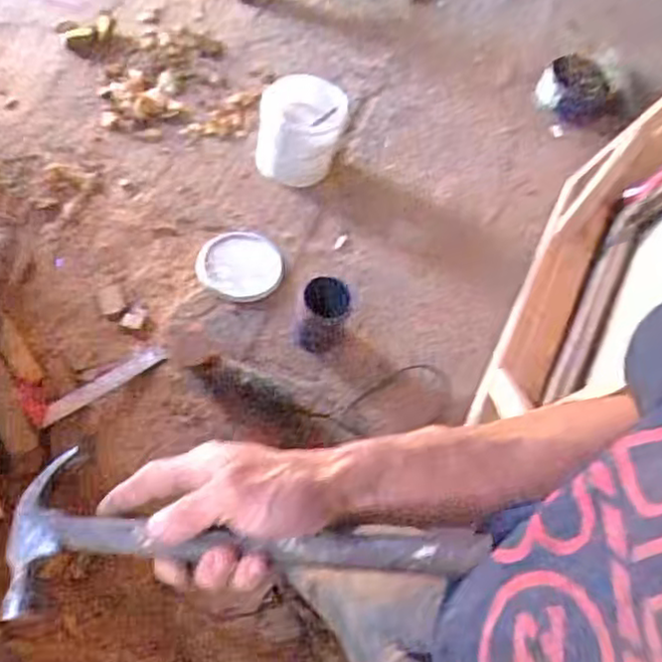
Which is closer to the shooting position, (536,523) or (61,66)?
(536,523)

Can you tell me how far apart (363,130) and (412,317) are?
0.565m

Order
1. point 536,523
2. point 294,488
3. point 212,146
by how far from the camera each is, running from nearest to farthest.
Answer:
point 536,523 → point 294,488 → point 212,146

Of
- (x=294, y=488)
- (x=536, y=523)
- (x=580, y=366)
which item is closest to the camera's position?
(x=536, y=523)

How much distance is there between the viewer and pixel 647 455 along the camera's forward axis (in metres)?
0.304

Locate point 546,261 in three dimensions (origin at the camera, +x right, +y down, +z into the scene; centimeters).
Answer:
(45.9, -14.9, 163.4)

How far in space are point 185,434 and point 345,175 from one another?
0.760 metres

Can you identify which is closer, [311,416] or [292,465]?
[292,465]

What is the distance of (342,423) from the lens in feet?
4.661

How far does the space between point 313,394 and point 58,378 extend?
50.0cm

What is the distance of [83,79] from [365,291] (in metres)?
0.854

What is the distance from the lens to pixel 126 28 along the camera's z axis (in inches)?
69.23

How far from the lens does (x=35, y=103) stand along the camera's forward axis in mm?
1638

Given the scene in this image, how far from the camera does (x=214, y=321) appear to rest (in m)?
1.444

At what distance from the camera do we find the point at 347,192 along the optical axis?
5.623ft

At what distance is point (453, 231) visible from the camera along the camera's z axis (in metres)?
1.715

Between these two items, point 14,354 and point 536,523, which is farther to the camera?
point 14,354

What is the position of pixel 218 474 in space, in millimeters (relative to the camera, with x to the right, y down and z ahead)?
(-65, 81, 396)

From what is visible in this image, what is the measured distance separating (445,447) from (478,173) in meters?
1.475

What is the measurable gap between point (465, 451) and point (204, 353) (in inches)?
40.53

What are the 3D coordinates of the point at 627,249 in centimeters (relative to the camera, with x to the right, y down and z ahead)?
(60.9, -16.8, 159.2)

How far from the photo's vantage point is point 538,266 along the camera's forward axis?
162.8 cm

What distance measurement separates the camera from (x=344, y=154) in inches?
69.78
